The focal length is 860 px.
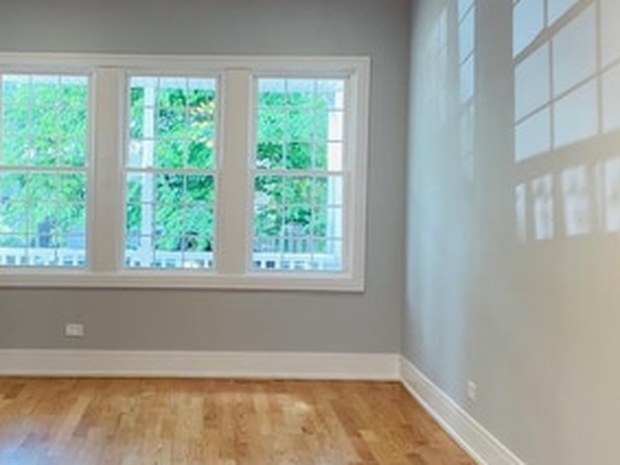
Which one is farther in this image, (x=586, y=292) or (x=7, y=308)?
(x=7, y=308)

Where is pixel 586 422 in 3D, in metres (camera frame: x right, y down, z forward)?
(1.04, 0.72, 3.52)

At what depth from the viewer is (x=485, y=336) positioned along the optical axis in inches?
185

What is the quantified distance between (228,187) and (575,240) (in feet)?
10.7

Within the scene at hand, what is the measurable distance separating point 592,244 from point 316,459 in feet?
6.21

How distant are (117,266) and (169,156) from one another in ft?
2.99

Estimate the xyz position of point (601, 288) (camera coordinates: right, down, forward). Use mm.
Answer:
(1064, 200, 3387)

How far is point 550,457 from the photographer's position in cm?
384

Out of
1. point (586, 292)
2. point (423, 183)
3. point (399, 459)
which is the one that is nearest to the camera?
point (586, 292)

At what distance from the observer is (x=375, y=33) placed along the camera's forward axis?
645cm

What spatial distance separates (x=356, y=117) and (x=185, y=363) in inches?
88.0

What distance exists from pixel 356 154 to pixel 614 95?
3.34m

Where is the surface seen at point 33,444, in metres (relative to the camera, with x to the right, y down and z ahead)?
(-1.49, 1.14, 4.55)

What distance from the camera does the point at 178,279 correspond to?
20.9 ft

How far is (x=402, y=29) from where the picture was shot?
6.46 metres

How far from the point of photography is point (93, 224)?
628 cm

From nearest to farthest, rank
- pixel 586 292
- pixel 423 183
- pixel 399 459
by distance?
1. pixel 586 292
2. pixel 399 459
3. pixel 423 183

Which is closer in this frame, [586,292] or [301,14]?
[586,292]

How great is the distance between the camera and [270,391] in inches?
238

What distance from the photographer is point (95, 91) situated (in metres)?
6.24

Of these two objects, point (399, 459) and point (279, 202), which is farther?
point (279, 202)

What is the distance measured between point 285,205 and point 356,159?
2.05 feet

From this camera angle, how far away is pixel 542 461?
12.9 ft
